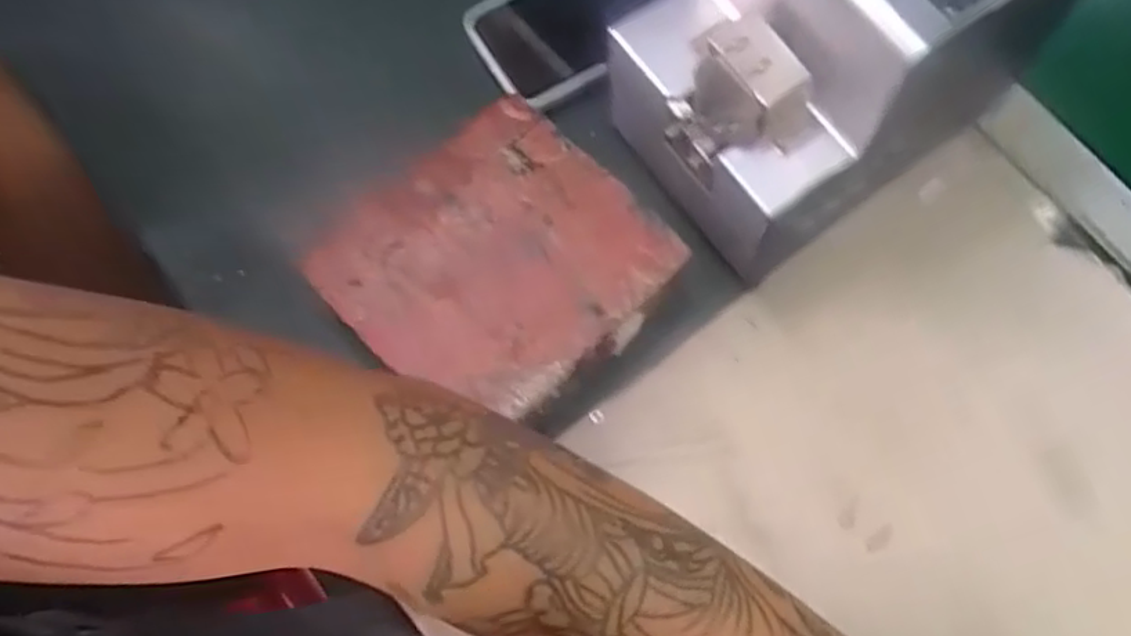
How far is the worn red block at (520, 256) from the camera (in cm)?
43.0
